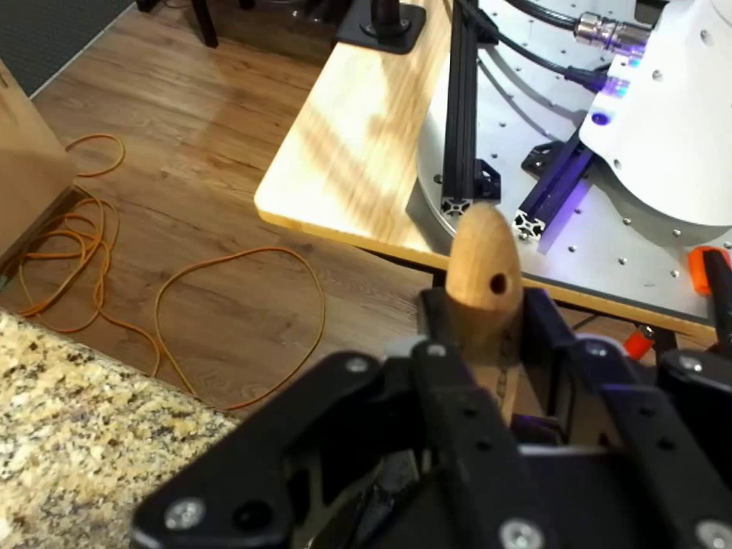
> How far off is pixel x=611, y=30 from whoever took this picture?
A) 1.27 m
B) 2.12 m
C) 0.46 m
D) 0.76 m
C)
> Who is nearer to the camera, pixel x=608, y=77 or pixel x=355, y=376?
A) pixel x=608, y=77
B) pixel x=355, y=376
B)
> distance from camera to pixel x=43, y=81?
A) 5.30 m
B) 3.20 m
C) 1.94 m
C)
